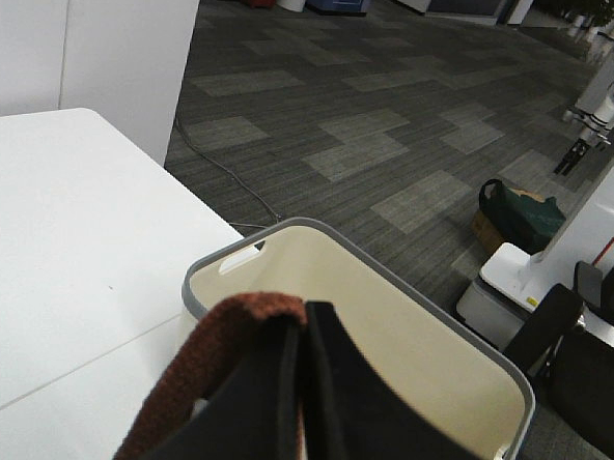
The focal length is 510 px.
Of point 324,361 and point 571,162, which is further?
point 571,162

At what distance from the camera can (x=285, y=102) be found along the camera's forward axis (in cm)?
340.8

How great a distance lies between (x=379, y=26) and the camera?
592.6 cm

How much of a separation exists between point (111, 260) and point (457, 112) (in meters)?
4.040

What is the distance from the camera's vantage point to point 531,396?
0.581 m

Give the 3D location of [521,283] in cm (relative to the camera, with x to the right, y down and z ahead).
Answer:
(86.9, 21.5, 212.2)

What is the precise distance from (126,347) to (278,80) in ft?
10.616

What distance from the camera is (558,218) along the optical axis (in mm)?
2647

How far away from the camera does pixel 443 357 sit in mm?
653

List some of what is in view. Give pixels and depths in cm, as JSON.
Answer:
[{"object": "beige basket", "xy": [414, 333], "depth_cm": 66.8}, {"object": "towel", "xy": [197, 384], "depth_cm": 11.5}]

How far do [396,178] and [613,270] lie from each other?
1.650m

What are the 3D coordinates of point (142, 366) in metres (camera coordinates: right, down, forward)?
(-0.218, 0.181, 0.689)

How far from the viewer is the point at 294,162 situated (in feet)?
9.179

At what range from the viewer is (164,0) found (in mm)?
1219

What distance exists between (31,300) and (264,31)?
13.758 feet

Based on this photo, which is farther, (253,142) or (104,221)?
(253,142)

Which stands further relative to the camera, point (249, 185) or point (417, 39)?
point (417, 39)

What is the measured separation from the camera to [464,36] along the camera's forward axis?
270.59 inches
